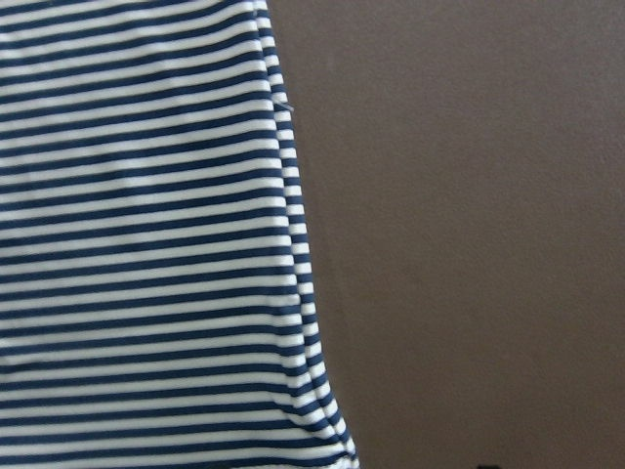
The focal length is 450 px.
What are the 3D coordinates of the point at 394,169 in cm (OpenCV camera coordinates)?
(2.7, -2.2, 15.3)

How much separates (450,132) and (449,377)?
82mm

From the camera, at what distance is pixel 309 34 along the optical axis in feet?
0.51

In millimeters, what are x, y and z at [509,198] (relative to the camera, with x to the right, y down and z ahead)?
(65, -11, 151)

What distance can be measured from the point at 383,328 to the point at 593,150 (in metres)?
0.09

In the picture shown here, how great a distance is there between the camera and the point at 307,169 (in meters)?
0.15

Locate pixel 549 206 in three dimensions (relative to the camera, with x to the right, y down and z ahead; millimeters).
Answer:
(78, -9, 150)

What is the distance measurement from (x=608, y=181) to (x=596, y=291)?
37 mm

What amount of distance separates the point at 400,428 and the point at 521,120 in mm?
110

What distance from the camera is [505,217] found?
0.15 meters

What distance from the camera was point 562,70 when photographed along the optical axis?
15.1cm

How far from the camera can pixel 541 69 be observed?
151mm

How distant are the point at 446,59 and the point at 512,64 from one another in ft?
0.07

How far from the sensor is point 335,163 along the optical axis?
0.15 meters

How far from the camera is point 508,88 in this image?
0.15 metres

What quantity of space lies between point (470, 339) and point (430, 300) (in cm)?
1.8

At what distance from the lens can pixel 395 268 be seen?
0.500 feet

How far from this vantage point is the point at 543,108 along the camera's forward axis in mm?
151
